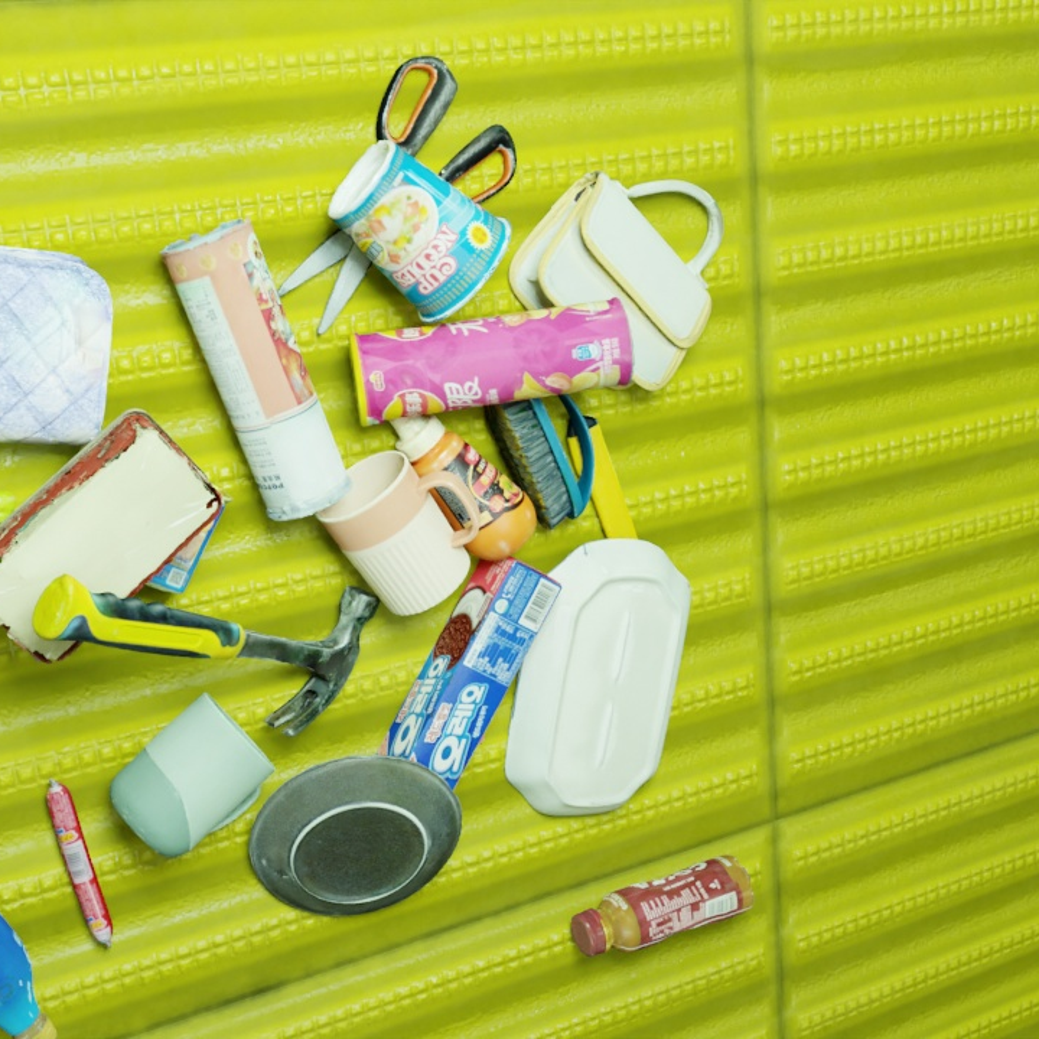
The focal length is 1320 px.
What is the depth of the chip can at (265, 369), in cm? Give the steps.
Edges: (202, 235), (317, 512)
Actual size across the view ≈ 22.2 cm
Size in pixels = √((317 − 202)² + (512 − 235)²) = 300 px
Depth = focal length × actual size / size in pixels = 1320 × 22.2 / 300 = 97.7 cm
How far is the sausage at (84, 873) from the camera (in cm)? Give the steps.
Edges: (51, 780), (105, 947)
Actual size across the view ≈ 13.7 cm
Size in pixels = √((105 − 51)² + (947 − 780)²) = 176 px
Depth = focal length × actual size / size in pixels = 1320 × 13.7 / 176 = 102.8 cm
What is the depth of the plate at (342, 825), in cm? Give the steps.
Edges: (250, 832), (461, 832)
Actual size across the view ≈ 17.3 cm
Size in pixels = 461 − 250 = 211 px
Depth = focal length × actual size / size in pixels = 1320 × 17.3 / 211 = 108.2 cm
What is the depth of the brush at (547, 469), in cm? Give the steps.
Edges: (540, 400), (541, 524)
Actual size across the view ≈ 10.3 cm
Size in pixels = √((541 − 540)² + (524 − 400)²) = 124 px
Depth = focal length × actual size / size in pixels = 1320 × 10.3 / 124 = 109.6 cm
